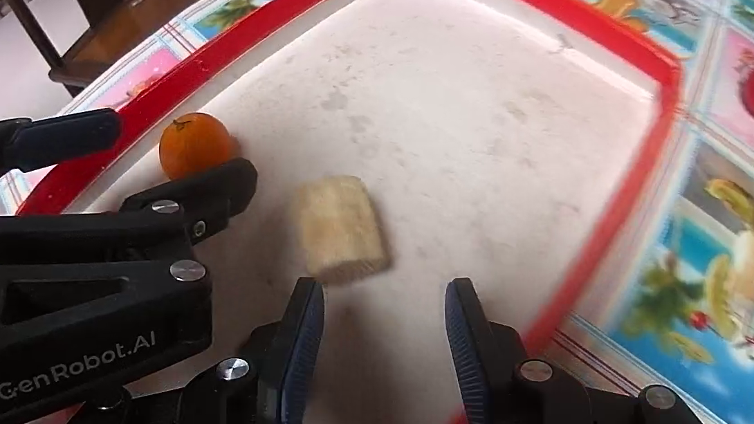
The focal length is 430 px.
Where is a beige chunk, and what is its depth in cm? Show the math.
Pixel: (335, 218)
Edge pixels: (299, 241), (375, 218)
Span in the image = √((375 - 299)² + (241 - 218)²) = 79 px
True span ≈ 2.8 cm
Depth = focal length · true span / span in the image = 430 · 2.8 / 79 = 15.2 cm
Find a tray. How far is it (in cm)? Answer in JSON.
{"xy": [500, 118], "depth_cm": 19.0}
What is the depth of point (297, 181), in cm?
18.0
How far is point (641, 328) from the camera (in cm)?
13.3
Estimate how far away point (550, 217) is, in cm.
16.1
